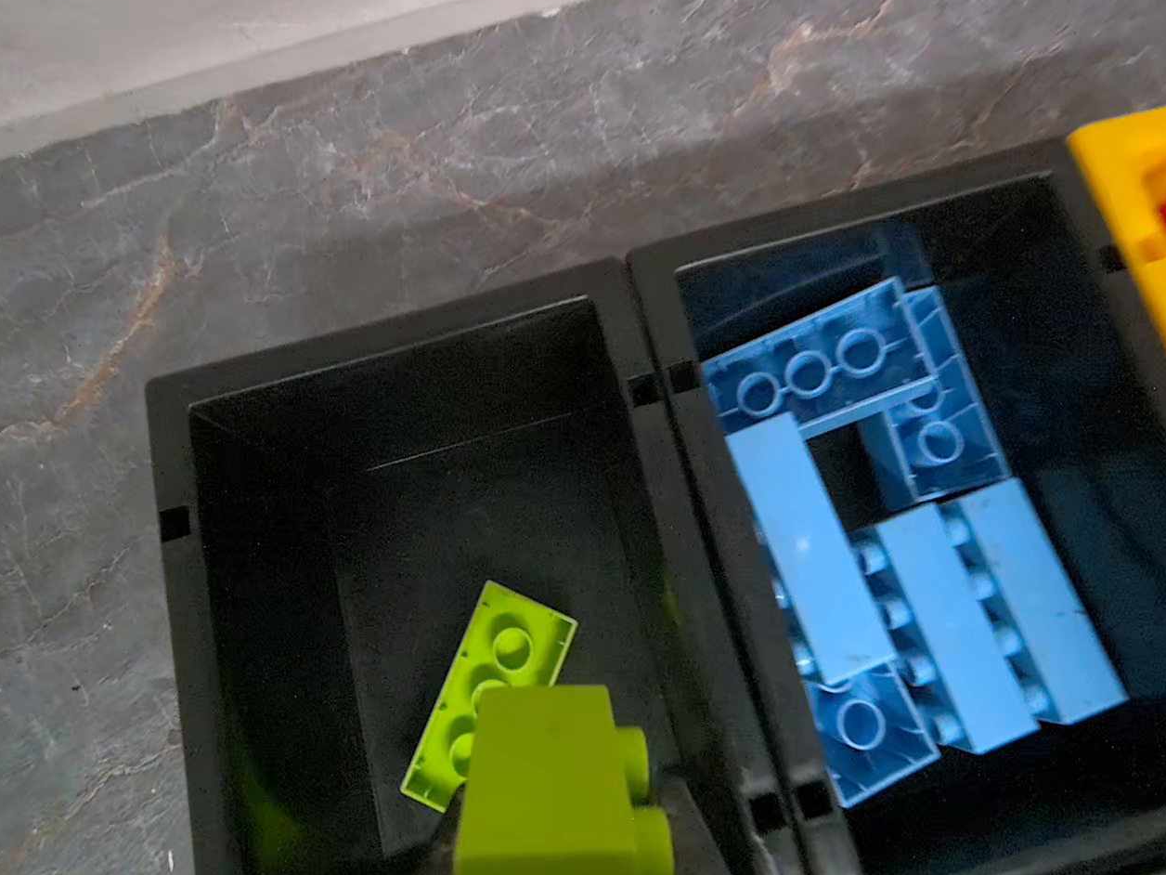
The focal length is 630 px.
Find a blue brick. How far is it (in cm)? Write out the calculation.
Position in the image: (837, 364)
Opposite edges: (796, 321), (842, 426)
Size in the image = √((842 - 796)² + (426 - 321)²) = 115 px
Actual size ≈ 3.3 cm
Depth = focal length × actual size / size in the image = 630 × 3.3 / 115 = 18.1 cm
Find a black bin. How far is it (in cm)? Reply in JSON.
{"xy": [441, 449], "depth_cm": 22.3}
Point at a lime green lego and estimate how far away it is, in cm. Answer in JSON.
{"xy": [565, 852], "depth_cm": 6.6}
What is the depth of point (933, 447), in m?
0.204
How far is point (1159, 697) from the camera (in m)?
0.167
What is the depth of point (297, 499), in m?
0.199
